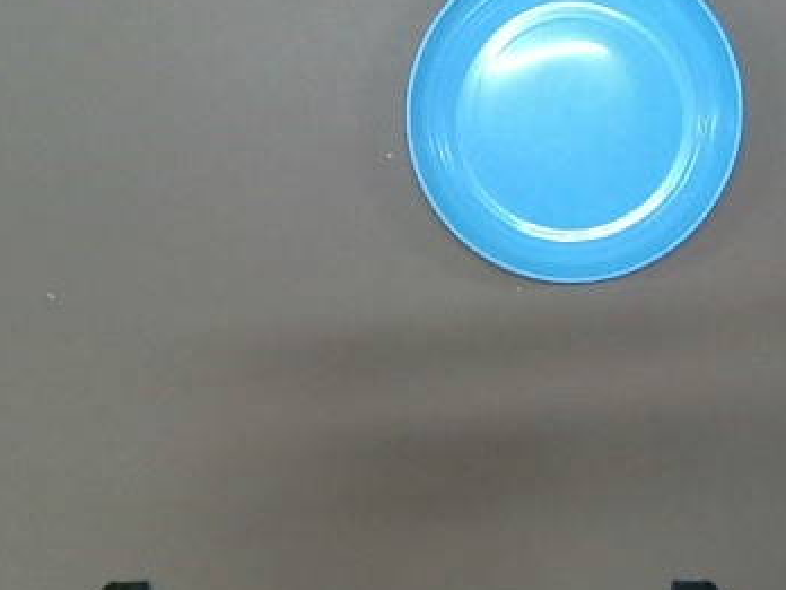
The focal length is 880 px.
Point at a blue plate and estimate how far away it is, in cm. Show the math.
Location: (577, 109)
Endpoints: (426, 38), (723, 187)
Apparent span = √((723 - 426)² + (187 - 38)²) = 332 px
Actual span ≈ 19.6 cm
Distance = focal length · actual span / apparent span = 880 · 19.6 / 332 = 52.0 cm
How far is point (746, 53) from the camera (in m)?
0.529
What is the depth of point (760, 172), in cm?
54.1
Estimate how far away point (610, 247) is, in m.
0.538
